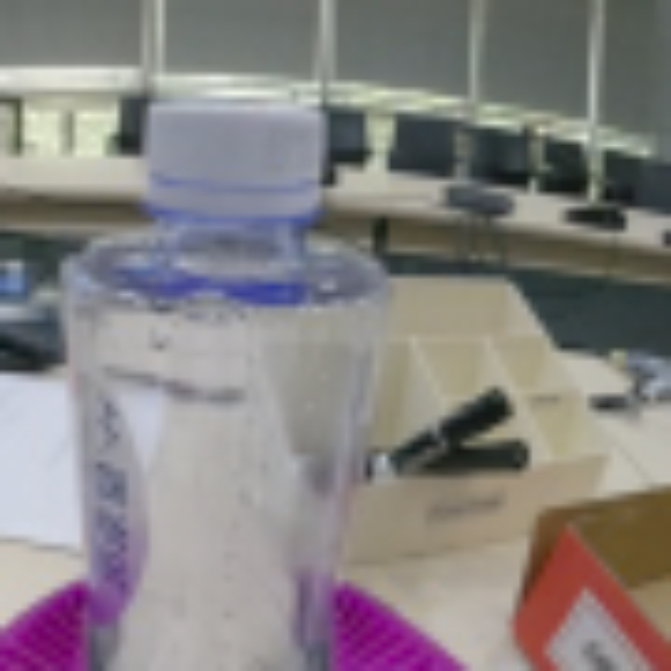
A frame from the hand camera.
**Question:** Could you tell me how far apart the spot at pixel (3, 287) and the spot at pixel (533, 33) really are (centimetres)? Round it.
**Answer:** approx 581 centimetres

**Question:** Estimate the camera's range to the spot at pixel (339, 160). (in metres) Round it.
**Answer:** About 4.84 metres from the camera.

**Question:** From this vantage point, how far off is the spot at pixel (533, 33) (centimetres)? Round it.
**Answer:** Depth: 526 centimetres.

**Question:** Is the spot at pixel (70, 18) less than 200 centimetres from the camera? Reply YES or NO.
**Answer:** NO

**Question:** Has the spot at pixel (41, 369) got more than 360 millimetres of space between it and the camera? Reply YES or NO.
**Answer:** YES

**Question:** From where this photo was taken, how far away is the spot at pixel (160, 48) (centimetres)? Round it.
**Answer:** Around 449 centimetres.

